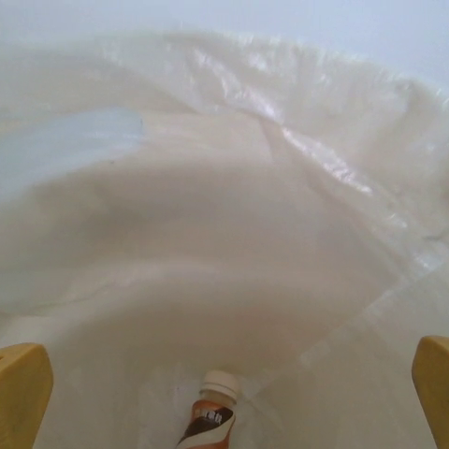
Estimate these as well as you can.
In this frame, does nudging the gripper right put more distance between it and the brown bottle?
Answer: Yes
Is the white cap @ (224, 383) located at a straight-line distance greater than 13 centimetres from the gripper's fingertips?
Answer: Yes
